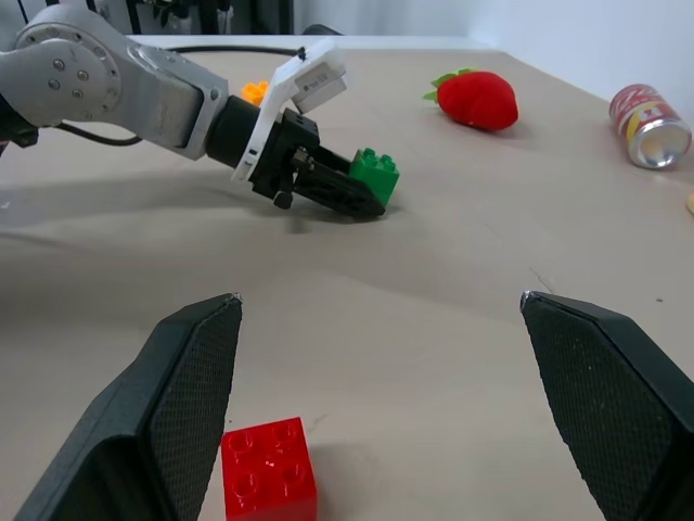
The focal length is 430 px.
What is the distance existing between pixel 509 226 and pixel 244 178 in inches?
8.44

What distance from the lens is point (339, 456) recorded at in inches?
7.36

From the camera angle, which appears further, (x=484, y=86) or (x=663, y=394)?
(x=484, y=86)

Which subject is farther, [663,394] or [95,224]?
[95,224]

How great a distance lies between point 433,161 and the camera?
0.433m

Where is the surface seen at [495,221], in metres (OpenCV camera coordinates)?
(0.126, -0.031, 0.356)

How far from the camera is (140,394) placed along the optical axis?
0.061m

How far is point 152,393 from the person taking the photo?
0.201 ft

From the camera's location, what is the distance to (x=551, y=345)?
8.8 cm

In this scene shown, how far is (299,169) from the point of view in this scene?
30.0 cm

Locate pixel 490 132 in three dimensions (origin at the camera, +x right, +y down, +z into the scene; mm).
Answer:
(176, -151, 511)

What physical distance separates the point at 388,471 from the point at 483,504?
0.039 metres

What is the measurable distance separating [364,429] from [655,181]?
1.414ft

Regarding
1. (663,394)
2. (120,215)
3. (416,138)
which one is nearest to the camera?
(663,394)

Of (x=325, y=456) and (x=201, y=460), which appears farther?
(x=325, y=456)

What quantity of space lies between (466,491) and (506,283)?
0.153m

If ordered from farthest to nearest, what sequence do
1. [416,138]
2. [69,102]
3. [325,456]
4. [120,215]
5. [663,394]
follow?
[416,138], [120,215], [69,102], [325,456], [663,394]

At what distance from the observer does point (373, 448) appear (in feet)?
0.626

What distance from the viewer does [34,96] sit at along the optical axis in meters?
0.244

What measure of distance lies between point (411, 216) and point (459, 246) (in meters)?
0.049

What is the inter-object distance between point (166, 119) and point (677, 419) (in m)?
0.295

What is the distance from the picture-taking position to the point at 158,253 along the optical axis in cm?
28.7

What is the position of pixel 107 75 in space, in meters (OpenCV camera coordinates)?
(-0.138, -0.108, 0.251)
